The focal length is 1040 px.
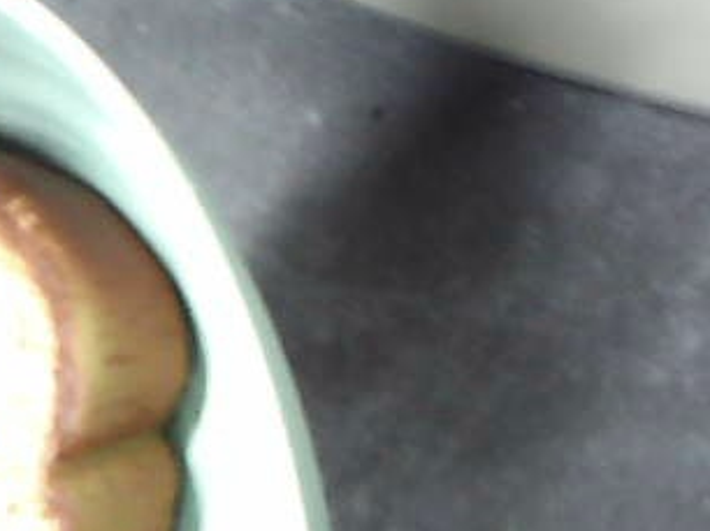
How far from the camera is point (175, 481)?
5.94 inches

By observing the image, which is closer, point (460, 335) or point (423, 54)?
point (460, 335)

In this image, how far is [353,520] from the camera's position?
255 millimetres

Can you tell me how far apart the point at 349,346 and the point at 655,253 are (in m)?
0.081

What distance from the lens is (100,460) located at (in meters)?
0.142

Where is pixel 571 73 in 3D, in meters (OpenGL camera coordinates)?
(0.054, 0.048, -0.269)

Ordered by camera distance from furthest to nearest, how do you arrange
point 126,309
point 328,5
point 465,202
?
point 328,5 > point 465,202 > point 126,309

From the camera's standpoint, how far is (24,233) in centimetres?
14.3

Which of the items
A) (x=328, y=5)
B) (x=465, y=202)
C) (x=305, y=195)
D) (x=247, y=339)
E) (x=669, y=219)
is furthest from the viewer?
(x=328, y=5)

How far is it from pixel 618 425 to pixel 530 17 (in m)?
0.097

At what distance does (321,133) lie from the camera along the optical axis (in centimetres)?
31.6

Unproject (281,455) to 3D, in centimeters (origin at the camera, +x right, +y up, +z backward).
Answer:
(-0.7, -1.9, -10.5)

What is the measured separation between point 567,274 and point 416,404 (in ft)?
0.162

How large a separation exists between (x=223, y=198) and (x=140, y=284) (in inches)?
6.94

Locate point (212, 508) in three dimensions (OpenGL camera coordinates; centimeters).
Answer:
(-2.1, -3.5, -14.7)

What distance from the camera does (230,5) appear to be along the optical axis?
0.355 m

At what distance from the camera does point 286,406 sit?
10.7cm

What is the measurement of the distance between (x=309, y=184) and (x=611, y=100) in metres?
0.087

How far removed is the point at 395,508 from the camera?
25.3cm

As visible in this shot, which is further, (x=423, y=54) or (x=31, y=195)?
(x=423, y=54)

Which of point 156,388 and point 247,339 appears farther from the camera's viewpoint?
point 156,388

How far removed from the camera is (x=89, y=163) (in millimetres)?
161

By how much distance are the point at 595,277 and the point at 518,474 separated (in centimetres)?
5.3
